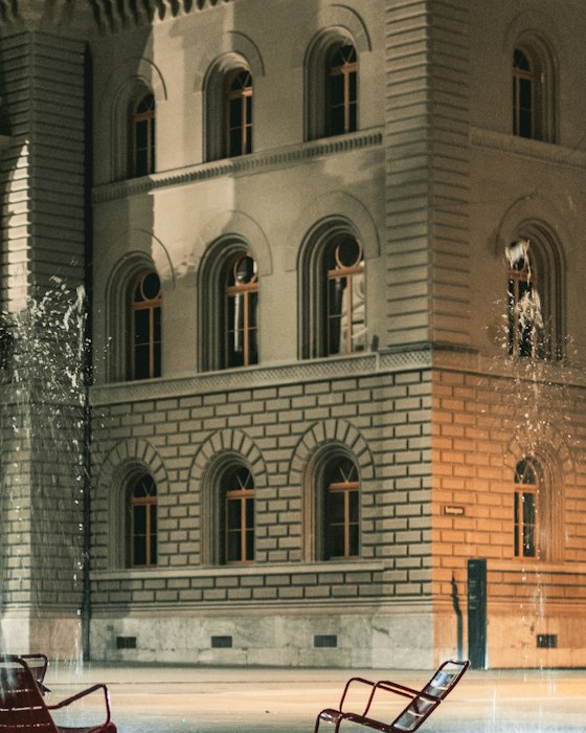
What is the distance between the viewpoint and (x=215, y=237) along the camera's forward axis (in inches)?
1738

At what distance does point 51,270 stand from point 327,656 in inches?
421

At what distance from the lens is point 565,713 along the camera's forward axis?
23783 mm

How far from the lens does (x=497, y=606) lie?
39996mm

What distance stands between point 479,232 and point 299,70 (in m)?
4.82

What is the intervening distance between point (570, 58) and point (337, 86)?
14.8 ft

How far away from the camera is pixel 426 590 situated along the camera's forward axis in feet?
129

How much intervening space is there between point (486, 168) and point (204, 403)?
23.9ft

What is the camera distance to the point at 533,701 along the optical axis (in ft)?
88.8

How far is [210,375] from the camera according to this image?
144ft

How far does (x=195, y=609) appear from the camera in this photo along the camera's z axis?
1708 inches

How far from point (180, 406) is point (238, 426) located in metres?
1.68

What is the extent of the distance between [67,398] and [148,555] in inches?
145

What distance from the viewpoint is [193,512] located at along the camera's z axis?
44.0 metres

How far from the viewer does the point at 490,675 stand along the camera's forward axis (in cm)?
3654

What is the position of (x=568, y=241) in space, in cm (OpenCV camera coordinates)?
(519, -235, 4276)

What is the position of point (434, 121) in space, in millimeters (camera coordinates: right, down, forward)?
(2510, -4329, 40260)

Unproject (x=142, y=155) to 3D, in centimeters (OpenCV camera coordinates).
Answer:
(-309, -434, 4645)
